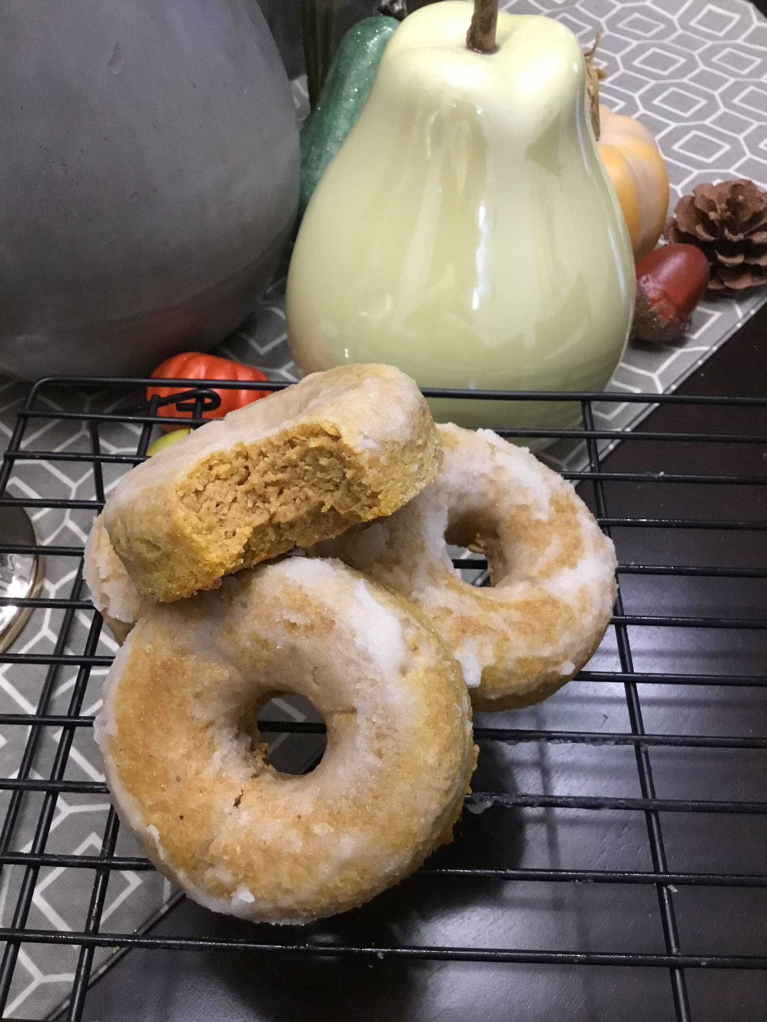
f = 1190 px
Let me know whether the small orange ceramic pumpkin at (634, 177) is farther from the camera than 7 inches.
A. No
B. Yes
B. Yes
Estimate the camera's range to the spot at pixel (583, 292).
A. 13.7 inches
B. 8.6 inches
C. 5.4 inches
D. 3.4 inches
A. 13.7 inches
The spot at pixel (441, 58) or the spot at pixel (366, 676): which one is nearer the camera?
A. the spot at pixel (441, 58)
B. the spot at pixel (366, 676)
B. the spot at pixel (366, 676)
The spot at pixel (583, 292) is how far from the small orange ceramic pumpkin at (634, 177)?
A. 3.7 inches
B. 5.8 inches
A. 3.7 inches
camera to the spot at pixel (42, 151) distance pls
A. 13.2 inches
B. 6.2 inches
C. 9.0 inches
A. 13.2 inches
